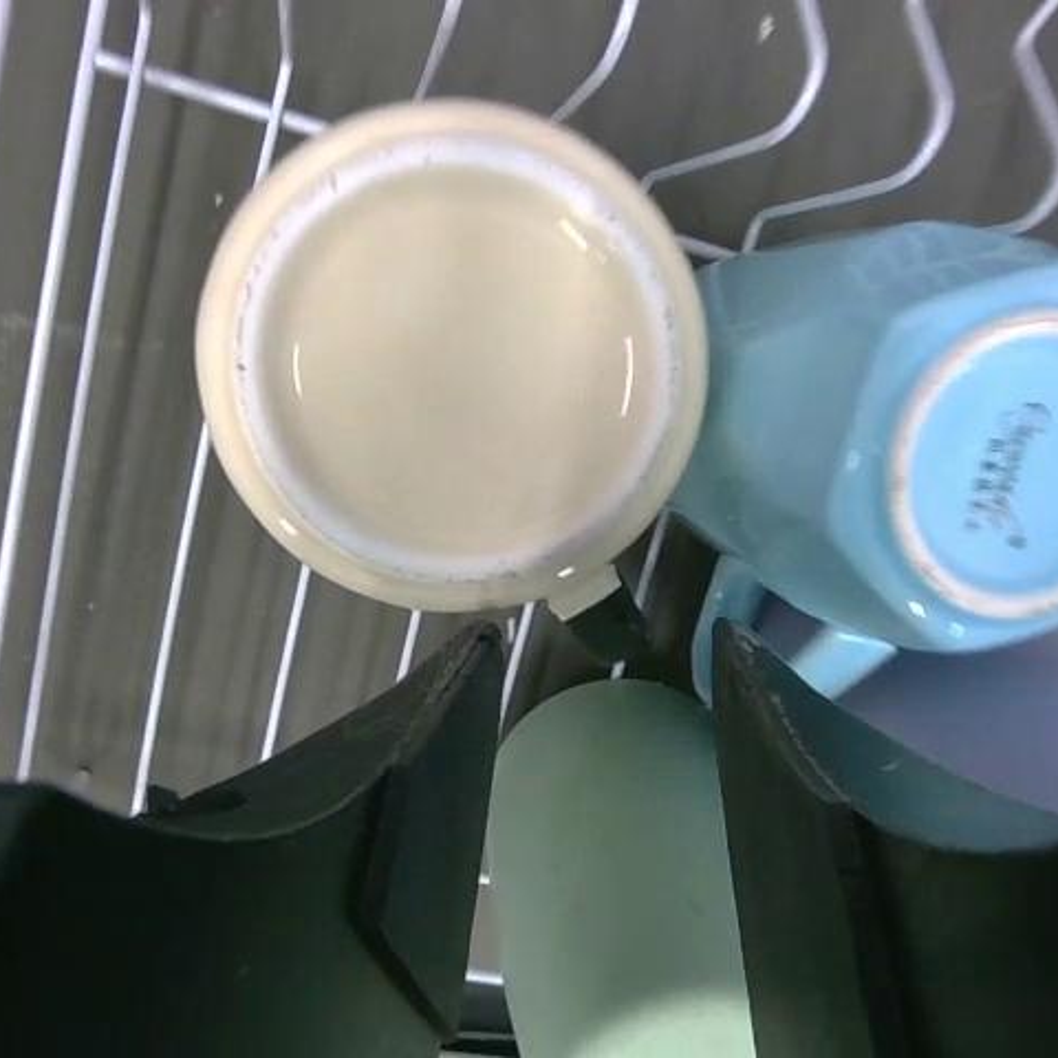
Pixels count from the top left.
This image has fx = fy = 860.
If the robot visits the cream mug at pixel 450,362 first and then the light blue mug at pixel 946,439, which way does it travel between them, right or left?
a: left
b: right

b: right

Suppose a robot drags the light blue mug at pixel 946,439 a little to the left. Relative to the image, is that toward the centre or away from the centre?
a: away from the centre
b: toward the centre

b: toward the centre

